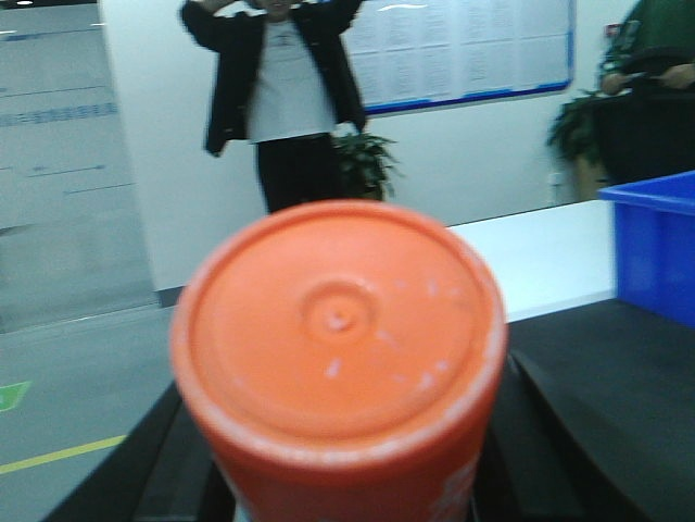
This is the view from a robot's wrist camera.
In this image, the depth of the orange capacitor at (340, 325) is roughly 7.7 centimeters.
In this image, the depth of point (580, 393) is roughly 60.0 centimeters.
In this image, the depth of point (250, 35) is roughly 217.3 centimeters.
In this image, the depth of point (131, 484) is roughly 7.5 centimeters.
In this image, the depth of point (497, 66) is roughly 333.3 centimeters.
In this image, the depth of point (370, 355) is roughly 7.3 centimeters.
